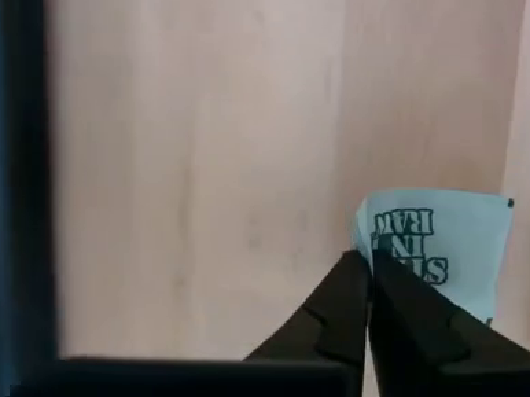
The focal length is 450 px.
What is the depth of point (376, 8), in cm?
12.4
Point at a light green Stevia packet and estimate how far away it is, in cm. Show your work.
Location: (437, 250)
Endpoints: (353, 232), (501, 261)
Span in the image = √((501 − 353)² + (261 − 232)²) = 151 px
Physical span ≈ 3.7 cm
Depth = focal length × physical span ÷ span in the image = 450 × 3.7 ÷ 151 = 11.0 cm
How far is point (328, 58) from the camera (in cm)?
12.9
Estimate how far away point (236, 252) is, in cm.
14.3
